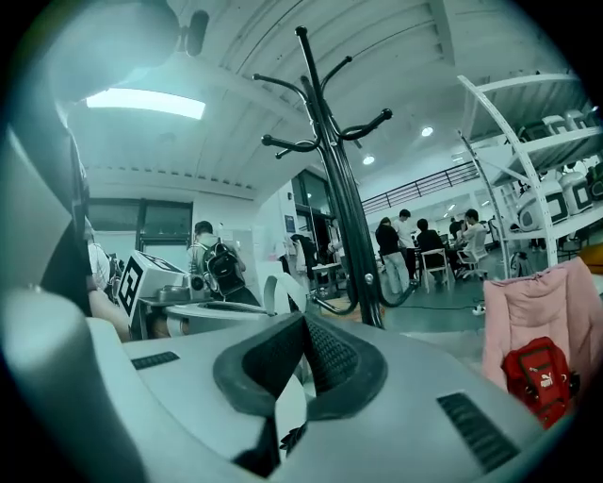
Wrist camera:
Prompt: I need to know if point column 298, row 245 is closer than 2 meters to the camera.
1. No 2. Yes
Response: 1.

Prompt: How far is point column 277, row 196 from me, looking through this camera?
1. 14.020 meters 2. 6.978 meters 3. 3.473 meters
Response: 3.

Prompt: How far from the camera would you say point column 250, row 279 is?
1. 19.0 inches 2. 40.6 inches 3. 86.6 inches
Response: 3.

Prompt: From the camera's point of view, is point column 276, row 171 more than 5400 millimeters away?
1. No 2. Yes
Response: 1.

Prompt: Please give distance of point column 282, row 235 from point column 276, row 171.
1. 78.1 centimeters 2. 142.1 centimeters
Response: 2.

